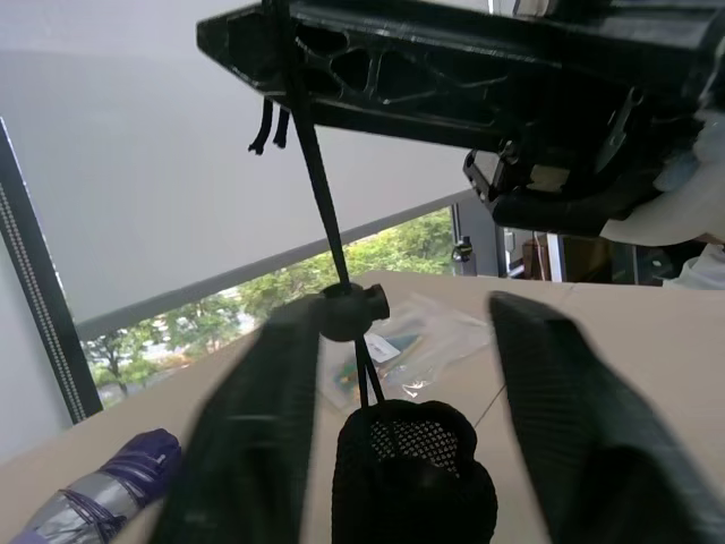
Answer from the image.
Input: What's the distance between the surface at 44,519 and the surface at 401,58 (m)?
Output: 0.358
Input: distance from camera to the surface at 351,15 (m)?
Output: 0.079
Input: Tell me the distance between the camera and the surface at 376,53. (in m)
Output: 0.082
